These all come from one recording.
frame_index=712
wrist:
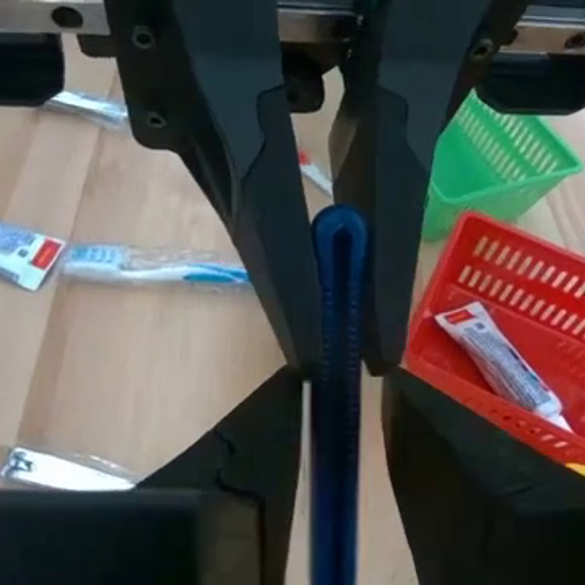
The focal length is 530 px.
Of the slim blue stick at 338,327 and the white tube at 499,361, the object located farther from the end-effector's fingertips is the white tube.
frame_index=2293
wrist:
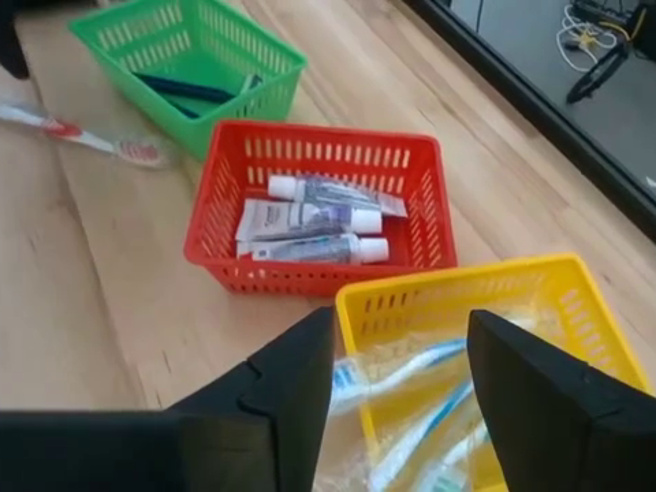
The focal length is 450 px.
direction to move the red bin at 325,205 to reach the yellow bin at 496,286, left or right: right
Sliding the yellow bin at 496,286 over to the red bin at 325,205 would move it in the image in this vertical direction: up.
